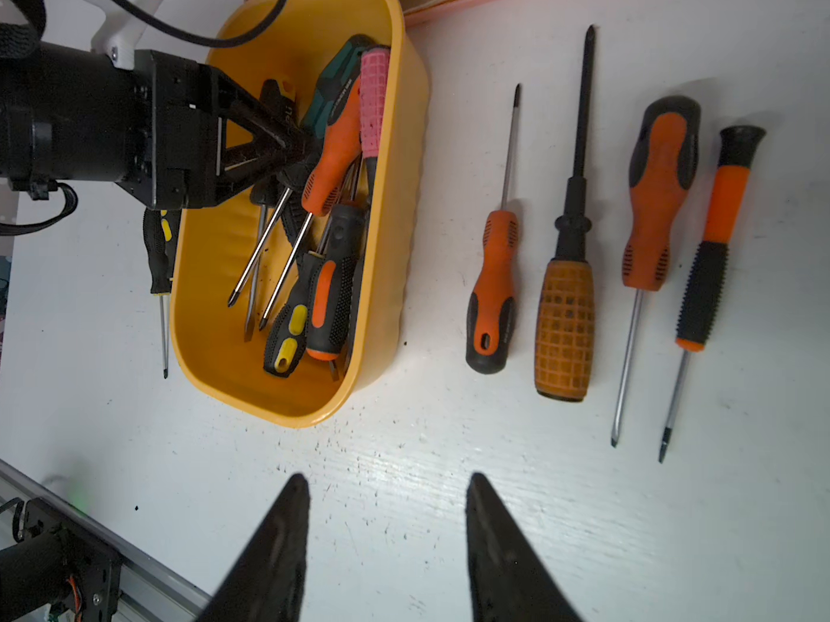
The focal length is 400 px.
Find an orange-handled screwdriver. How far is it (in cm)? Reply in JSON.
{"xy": [492, 310], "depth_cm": 20.9}
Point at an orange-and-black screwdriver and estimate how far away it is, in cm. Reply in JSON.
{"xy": [739, 136], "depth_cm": 17.3}
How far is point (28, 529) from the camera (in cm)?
45.5
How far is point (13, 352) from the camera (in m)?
0.550
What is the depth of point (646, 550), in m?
0.189
